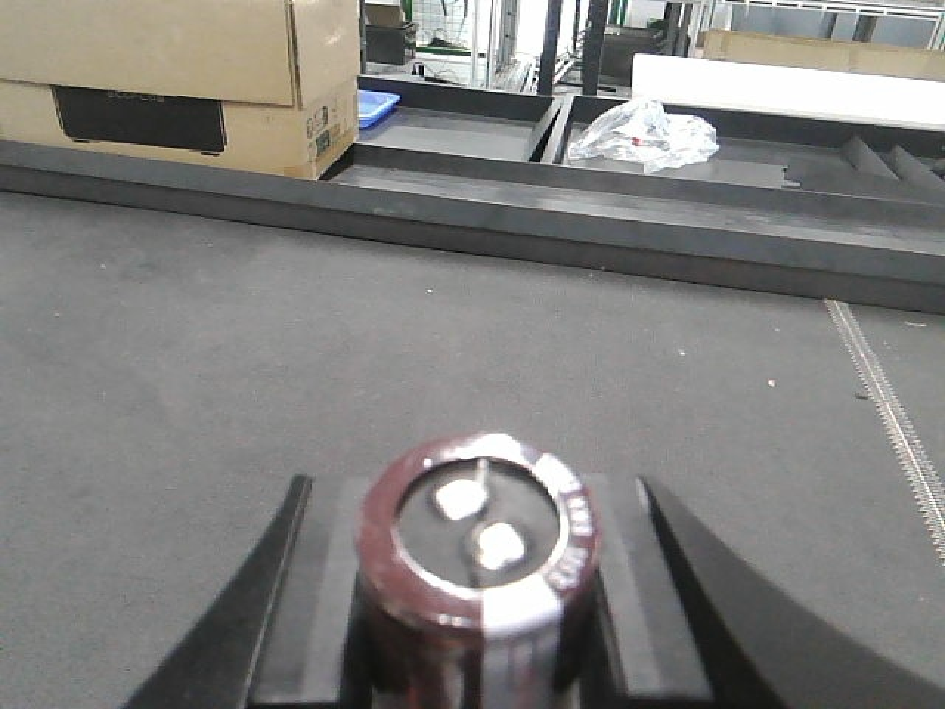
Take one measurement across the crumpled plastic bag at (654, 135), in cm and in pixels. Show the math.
Actual size ≈ 29.7 cm
Edges: (585, 128), (717, 143)
Size in the image = √((717 - 585)² + (143 - 128)²) = 133 px
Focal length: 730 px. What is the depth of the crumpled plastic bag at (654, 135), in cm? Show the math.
Distance from the camera = focal length · actual size / size in the image = 730 · 29.7 / 133 = 163.0 cm
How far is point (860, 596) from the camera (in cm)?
54.5
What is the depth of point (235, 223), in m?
1.057
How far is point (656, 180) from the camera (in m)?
1.206
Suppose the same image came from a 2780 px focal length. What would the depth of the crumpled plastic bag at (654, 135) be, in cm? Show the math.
Distance from the camera = focal length · actual size / size in the image = 2780 · 29.7 / 133 = 620.8 cm
